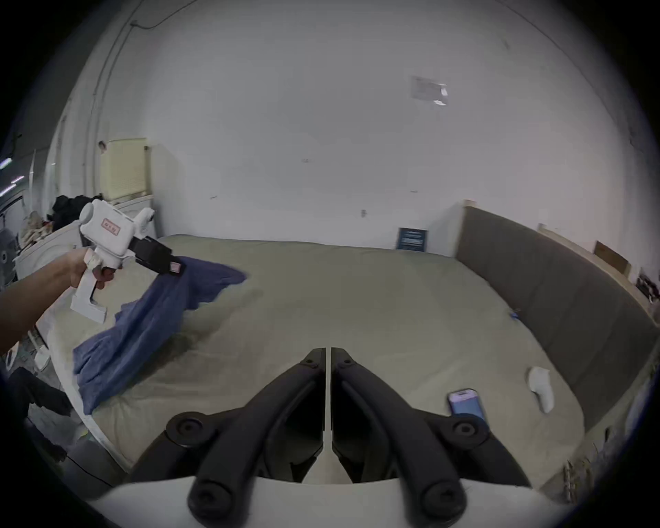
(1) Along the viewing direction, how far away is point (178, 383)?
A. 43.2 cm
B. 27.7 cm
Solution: B. 27.7 cm
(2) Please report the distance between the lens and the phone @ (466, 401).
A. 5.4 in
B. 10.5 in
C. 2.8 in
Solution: B. 10.5 in
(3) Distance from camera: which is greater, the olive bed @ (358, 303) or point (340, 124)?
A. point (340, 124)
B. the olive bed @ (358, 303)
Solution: A. point (340, 124)
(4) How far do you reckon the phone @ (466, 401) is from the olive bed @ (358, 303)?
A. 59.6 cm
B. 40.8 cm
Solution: B. 40.8 cm
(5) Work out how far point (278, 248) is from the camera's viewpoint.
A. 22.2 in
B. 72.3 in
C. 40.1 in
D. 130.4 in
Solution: C. 40.1 in
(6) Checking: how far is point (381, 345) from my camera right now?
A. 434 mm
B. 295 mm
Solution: A. 434 mm
